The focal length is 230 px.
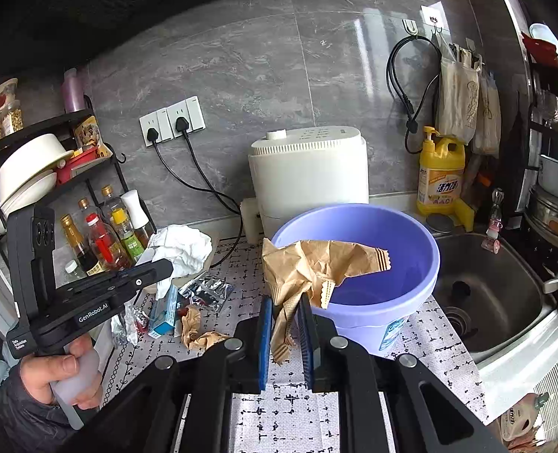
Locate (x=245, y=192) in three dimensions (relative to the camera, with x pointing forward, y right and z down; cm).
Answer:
(59.3, -8.7, -8.9)

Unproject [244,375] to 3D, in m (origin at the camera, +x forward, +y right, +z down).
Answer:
(0.064, -0.012, 0.049)

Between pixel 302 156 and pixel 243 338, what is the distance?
0.28m

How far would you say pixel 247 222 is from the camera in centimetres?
50.6

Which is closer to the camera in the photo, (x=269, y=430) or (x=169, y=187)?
(x=269, y=430)

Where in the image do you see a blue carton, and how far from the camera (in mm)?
[163,315], 353 mm

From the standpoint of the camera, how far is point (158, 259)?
19.4cm

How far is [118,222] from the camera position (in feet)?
1.62

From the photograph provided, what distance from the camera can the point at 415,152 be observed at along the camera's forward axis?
1.601ft

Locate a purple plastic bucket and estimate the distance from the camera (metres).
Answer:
(394, 290), 0.302 metres

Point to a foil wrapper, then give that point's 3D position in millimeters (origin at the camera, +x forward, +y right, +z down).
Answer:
(206, 290), at (409, -140, 120)

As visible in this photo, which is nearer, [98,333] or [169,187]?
[98,333]

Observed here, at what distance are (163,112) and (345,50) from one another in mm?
462

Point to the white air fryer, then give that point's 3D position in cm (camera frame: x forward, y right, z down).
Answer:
(308, 175), at (32.8, 4.3, -7.5)

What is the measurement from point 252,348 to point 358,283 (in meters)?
0.32

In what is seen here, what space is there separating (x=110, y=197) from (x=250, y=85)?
0.48 meters

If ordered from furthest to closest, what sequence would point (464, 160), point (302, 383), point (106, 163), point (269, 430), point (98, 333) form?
point (106, 163) → point (464, 160) → point (98, 333) → point (302, 383) → point (269, 430)

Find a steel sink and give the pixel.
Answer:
[494,286]

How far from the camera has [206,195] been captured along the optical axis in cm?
59.5

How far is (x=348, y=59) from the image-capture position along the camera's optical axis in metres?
0.41

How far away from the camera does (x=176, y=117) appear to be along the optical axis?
1.572ft

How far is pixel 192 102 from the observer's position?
46.1cm

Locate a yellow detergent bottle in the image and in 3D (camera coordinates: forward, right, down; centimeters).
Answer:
(441,172), at (46.2, 40.9, -14.4)
